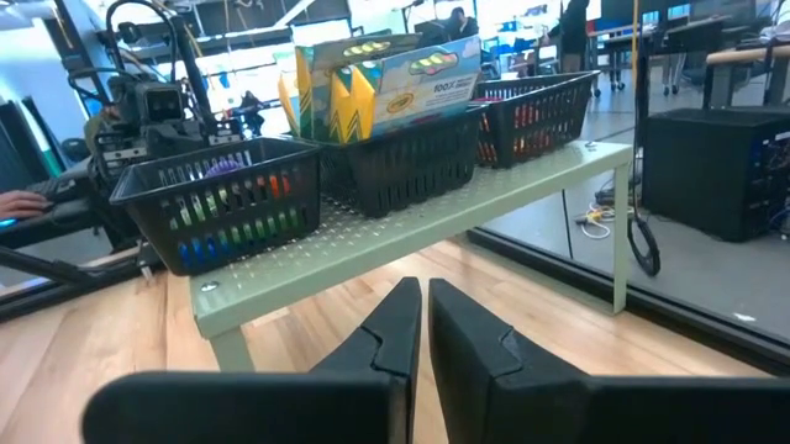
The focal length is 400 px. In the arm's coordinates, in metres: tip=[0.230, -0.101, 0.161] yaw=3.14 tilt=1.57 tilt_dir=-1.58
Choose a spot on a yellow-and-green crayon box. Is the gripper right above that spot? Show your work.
Yellow-and-green crayon box: pixel (327, 56)
Where the gripper would land: below the picture
Error right in the picture ≈ -0.036 m
Error up in the picture ≈ 0.167 m
Picture right, in the arm's axes = (cos(yaw), sin(yaw)) = (cos(3.14), sin(3.14)) = (-1.000, 0.002)
Picture up, in the arm's axes = (-sin(yaw), cos(yaw)) = (-0.002, -1.000)
Move = error right × picture right + error up × picture up = -0.036 × (-1.000, 0.002) + 0.167 × (-0.002, -1.000) = (0.036, -0.167) m
New position = tip + move = (0.230, -0.101) + (0.036, -0.167) = (0.266, -0.268) m
Length of the move = √(0.036² + (-0.167)²) = 0.171 m
Lined up (within 0.02 m)? 0.171 ≥ 0.02, so no
